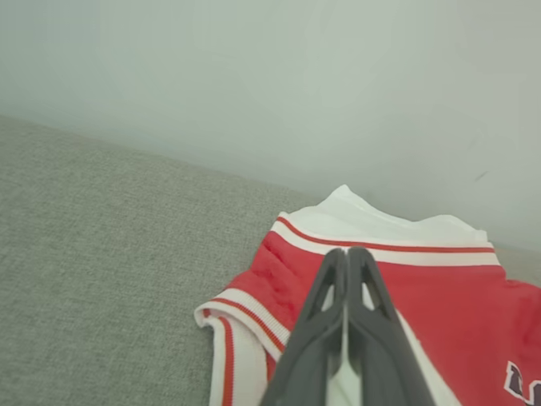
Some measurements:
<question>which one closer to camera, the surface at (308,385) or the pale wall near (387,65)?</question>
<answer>surface at (308,385)</answer>
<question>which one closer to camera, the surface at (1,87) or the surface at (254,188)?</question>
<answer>surface at (254,188)</answer>
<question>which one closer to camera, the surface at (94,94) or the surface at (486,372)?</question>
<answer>surface at (486,372)</answer>
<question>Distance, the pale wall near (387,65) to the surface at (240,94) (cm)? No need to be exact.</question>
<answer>15</answer>
